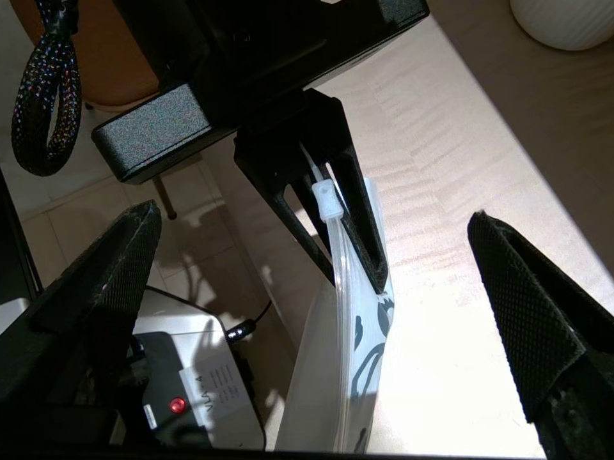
Prompt: what depth is the spot at <429, 121> at
Response: 0.317 meters.

Prompt: What's the z-distance of the spot at <184, 354> from the camera?
Response: 0.732 meters.

Prompt: I want to know how far the spot at <133, 158> is from the camera.
Response: 0.127 meters.

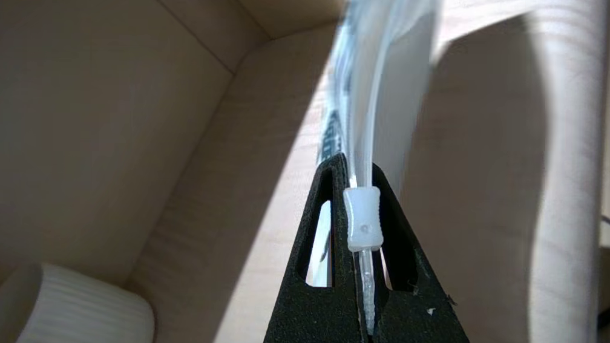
Prompt: what depth is the spot at <98, 312> at
Response: 0.281 meters.

Prompt: What's the z-distance of the spot at <272, 132> from the camera?
Response: 0.367 meters.

Prompt: I want to know how far the spot at <518, 136> is from the camera.
Response: 0.226 meters.

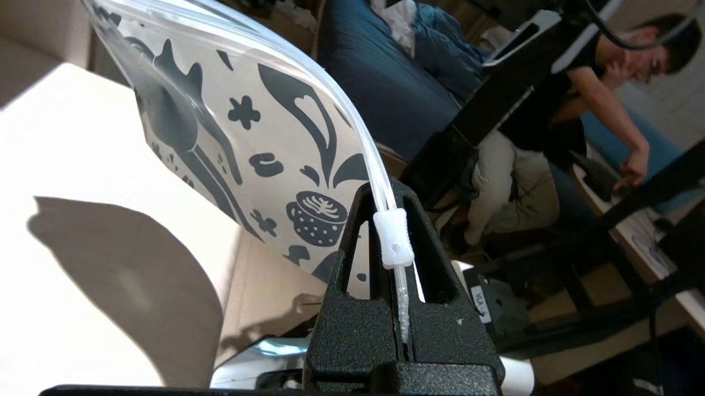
Prompt: what depth is the spot at <467, 88> at
Response: 1.949 meters.

Prompt: What's the z-distance of the spot at <512, 143> from the camera?
Response: 1.667 meters.

Prompt: I want to know how far the spot at <69, 310> is from the camera.
Response: 0.218 meters.

